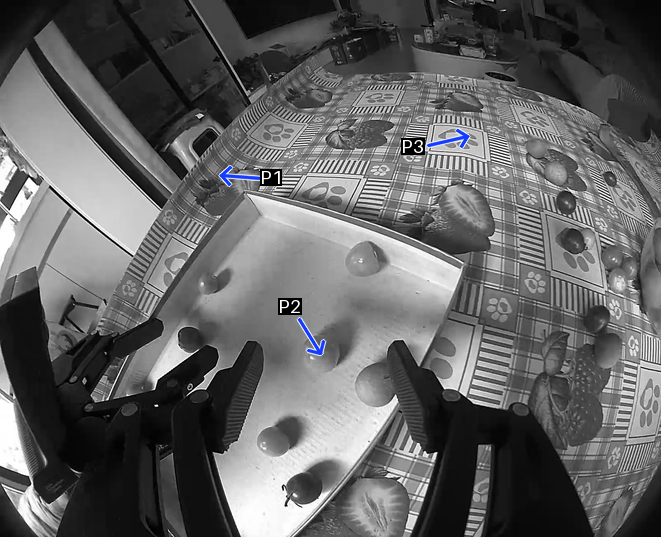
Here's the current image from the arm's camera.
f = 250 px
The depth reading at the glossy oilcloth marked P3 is 0.228 metres.
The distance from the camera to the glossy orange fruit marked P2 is 0.149 metres.
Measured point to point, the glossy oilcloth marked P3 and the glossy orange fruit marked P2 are 0.286 metres apart.
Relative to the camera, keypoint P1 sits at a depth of 0.293 metres.
